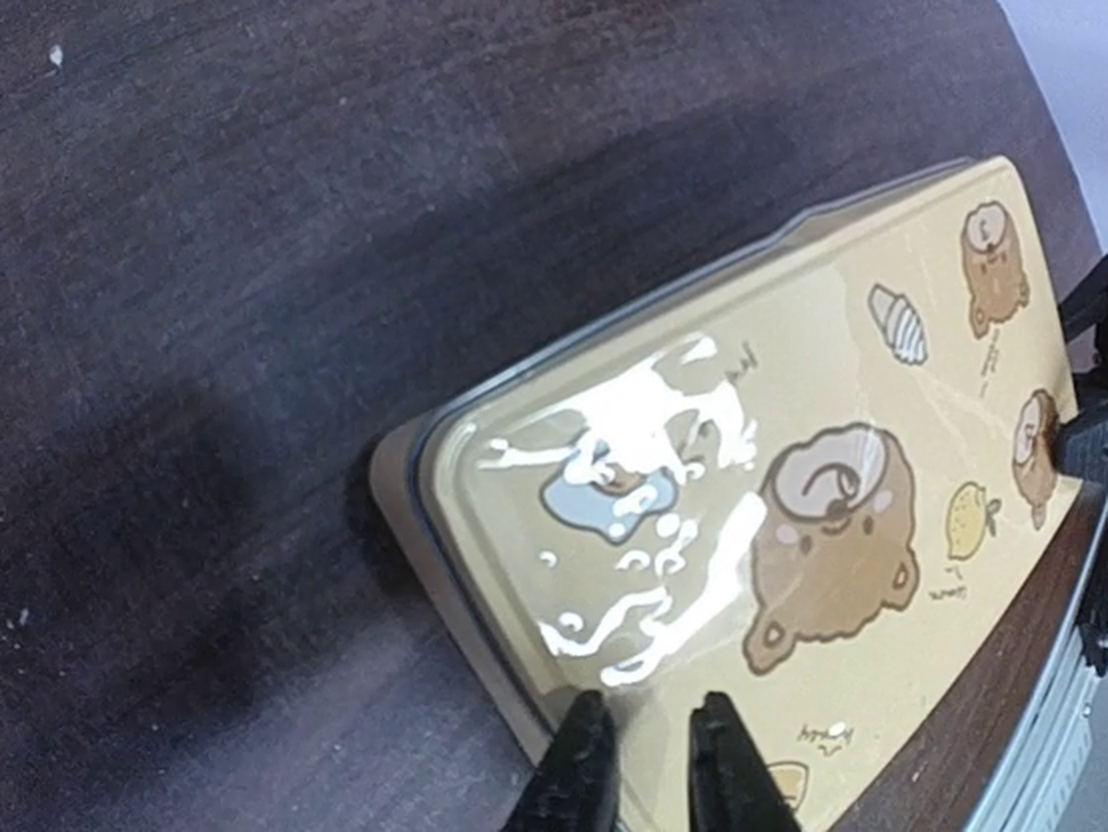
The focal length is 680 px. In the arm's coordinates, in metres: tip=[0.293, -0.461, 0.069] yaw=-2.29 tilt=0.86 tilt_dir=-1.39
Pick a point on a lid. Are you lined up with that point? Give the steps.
Lid: pixel (792, 472)
Spot straight below the gripper: (631, 710)
Error right in the picture ≈ 0.032 m
Error up in the picture ≈ 0.039 m
Picture right, in the arm's axes = (cos(yaw), sin(yaw)) = (cos(-2.29), sin(-2.29)) = (-0.659, -0.752)
Picture up, in the arm's axes = (-sin(yaw), cos(yaw)) = (0.752, -0.659)
Move = error right * picture right + error up * picture up = 0.032 * (-0.659, -0.752) + 0.039 * (0.752, -0.659) = (0.008, -0.050) m
Goal = tip + move = (0.293, -0.461) + (0.008, -0.050) = (0.301, -0.511) m
Length of the move = sqrt(0.008^2 + (-0.050)^2) = 0.051 m
Lined up (within 0.02 m)? 0.051 >= 0.02, so no
